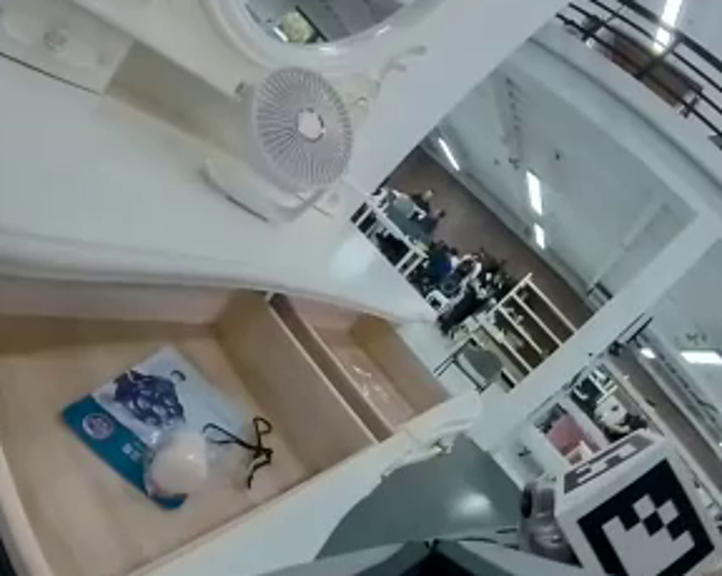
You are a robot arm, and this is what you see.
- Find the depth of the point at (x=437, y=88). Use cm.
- 95.6 cm
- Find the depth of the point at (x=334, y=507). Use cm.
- 22.4 cm
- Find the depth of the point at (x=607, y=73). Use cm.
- 244.1 cm
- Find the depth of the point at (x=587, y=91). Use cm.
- 255.0 cm
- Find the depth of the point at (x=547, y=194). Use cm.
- 443.6 cm
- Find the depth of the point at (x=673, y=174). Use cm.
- 217.0 cm
